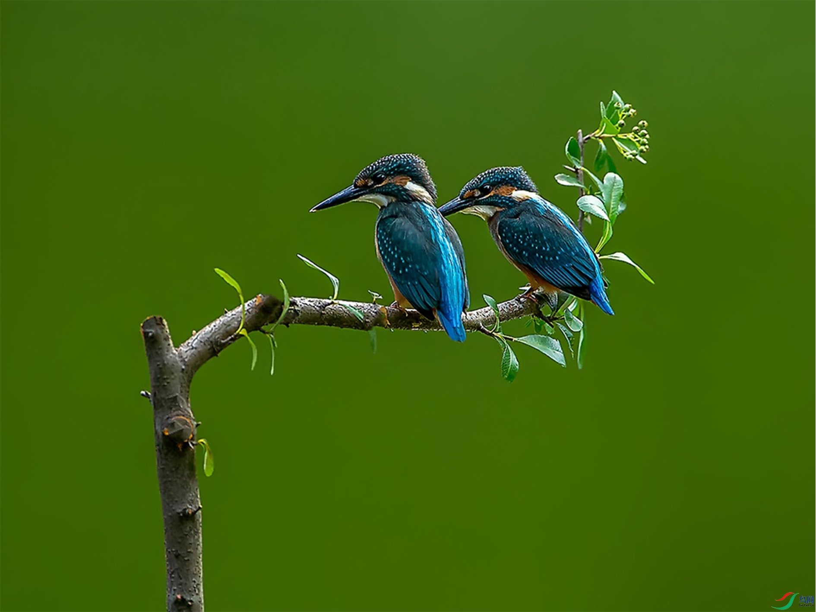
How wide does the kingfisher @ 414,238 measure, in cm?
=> 4.5 cm.
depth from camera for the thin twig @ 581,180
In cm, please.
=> 74.9 cm.
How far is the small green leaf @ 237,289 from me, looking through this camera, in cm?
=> 58.3 cm.
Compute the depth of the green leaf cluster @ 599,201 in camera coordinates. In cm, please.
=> 71.3 cm.
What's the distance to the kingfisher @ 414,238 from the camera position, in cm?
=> 68.1 cm.
